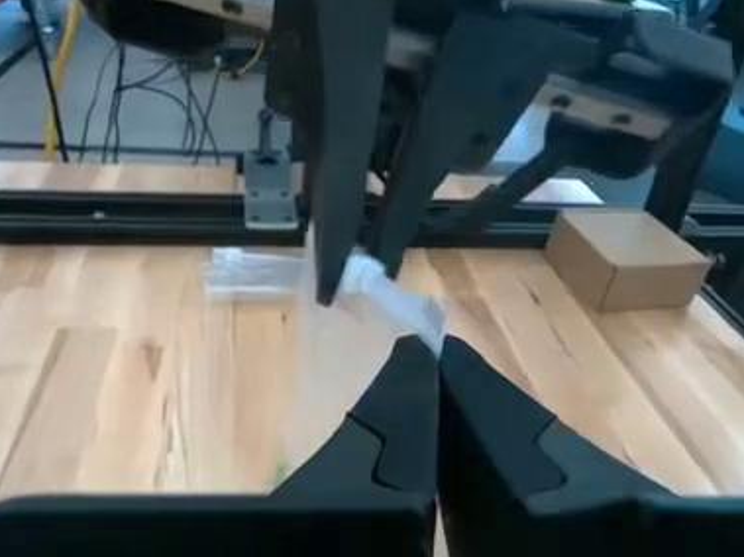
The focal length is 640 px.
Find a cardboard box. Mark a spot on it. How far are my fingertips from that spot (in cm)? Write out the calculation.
Where the fingertips would meet: pixel (435, 372), depth ≈ 11.0 cm
Cardboard box: pixel (627, 265), depth ≈ 56.4 cm
Ahead = object depth − fingertip depth = 56.4 − 11.0 = 45.4 cm
Right of the fingertips ≈ 21.2 cm
Down from the fingertips ≈ -1.5 cm
Total distance = √(ahead² + right² + down²) = √(45.4² + 21.2² + (-1.5)²) = 50.1 cm
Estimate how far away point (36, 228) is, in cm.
57.3
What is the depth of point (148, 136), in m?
2.532
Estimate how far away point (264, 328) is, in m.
0.510
